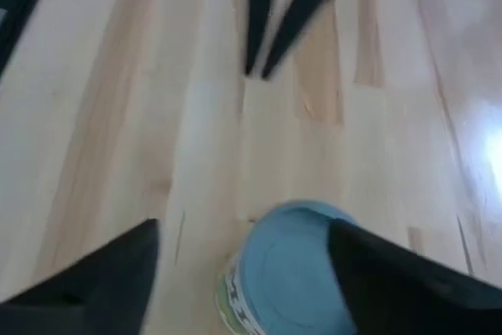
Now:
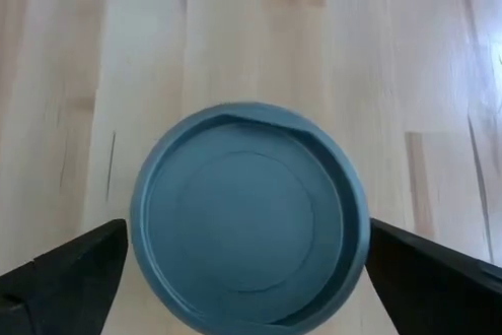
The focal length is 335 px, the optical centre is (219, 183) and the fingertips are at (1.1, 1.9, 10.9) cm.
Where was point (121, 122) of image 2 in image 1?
[189, 203]
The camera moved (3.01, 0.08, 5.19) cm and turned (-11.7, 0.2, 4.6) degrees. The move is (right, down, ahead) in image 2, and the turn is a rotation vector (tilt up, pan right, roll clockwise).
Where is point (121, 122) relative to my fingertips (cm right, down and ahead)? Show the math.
Match in image 1: (189, 203)
Lens distortion: small
Corrected for the turn = (189, 203) rotated by (11.7, -0.2, -4.6) degrees = (187, 137)
Shift in x = 187 − 121 = 66 px
Pixels from centre = 187 − 219 = -32 px
Depth = (focal length × move right − pixels from centre × move ahead) ÷ shift = (335 × 3.01 − (-32) × 5.19) ÷ 66 = (1008.35 − (-166.08)) ÷ 66 = 1174.43 ÷ 66 = 17.8 cm
Right of the camera = (x − centre x) × depth ÷ focal length = (121 − 219) × 17.8 ÷ 335 = -5.2 cm
Down from the camera = (y − centre y) × depth ÷ focal length = (122 − 183) × 17.8 ÷ 335 = -3.2 cm
From the fingertips = (right, down, depth) − fingertips = (-5.2, -3.2, 17.8) − (1.1, 1.9, 10.9) = (-6.3, -5.1, 6.9) cm
Would the fingertips close on that exact spot? no
